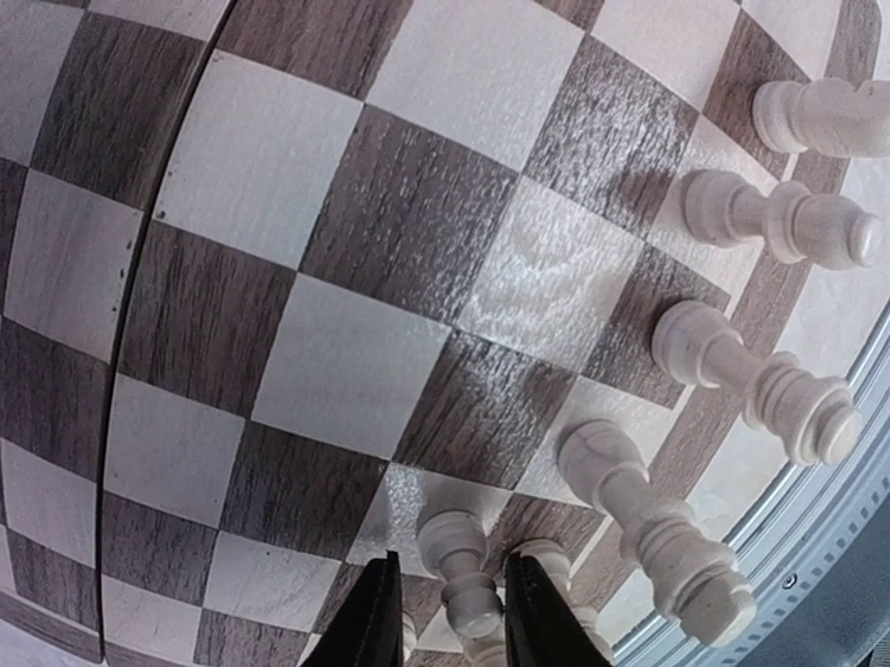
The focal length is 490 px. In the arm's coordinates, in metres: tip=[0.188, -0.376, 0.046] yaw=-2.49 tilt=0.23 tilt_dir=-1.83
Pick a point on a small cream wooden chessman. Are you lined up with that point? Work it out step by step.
Small cream wooden chessman: at (702, 591)
Spot straight below the gripper: (452, 577)
Offset right in the picture: about 0.033 m
Offset up in the picture: about 0.019 m (measured in the arm's xy plane; from this camera angle, the point appears below the landing spot)
Picture right, in the arm's axes = (cos(yaw), sin(yaw)) = (cos(-2.49), sin(-2.49)) = (-0.795, -0.606)
Picture up, in the arm's axes = (-sin(yaw), cos(yaw)) = (0.606, -0.795)
Move = offset right * picture right + offset up * picture up = 0.033 * (-0.795, -0.606) + 0.019 * (0.606, -0.795) = (-0.015, -0.035) m
Goal = tip + move = (0.188, -0.376) + (-0.015, -0.035) = (0.173, -0.411) m
Length of the move = sqrt((-0.015)^2 + (-0.035)^2) = 0.038 m
Lined up (within 0.02 m)? 0.038 >= 0.02, so no
